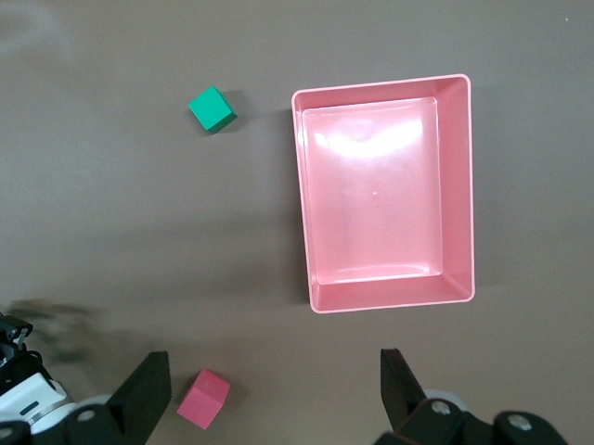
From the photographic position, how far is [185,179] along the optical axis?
0.609 m

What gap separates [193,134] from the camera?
0.596 meters

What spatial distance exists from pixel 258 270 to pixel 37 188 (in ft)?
1.346

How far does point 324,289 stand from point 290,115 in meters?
0.296

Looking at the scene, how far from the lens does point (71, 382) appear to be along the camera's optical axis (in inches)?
26.77

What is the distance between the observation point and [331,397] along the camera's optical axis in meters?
0.666

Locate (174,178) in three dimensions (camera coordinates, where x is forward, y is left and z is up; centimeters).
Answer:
(60.9, 21.2, 7.7)

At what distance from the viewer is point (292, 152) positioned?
0.595 meters

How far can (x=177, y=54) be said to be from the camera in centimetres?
57.5

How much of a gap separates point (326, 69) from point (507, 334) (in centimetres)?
55.3

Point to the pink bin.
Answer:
[306,204]

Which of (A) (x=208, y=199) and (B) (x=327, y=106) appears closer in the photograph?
(B) (x=327, y=106)

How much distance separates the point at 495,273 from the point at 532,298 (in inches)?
3.26

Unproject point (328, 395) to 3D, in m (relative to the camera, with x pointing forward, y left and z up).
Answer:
(0.666, -0.054, -0.320)

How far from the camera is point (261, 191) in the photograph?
0.607m

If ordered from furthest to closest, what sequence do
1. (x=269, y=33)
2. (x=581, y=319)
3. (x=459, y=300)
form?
(x=581, y=319) → (x=269, y=33) → (x=459, y=300)

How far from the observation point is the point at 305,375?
66.0cm

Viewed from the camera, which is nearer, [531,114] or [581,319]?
[531,114]
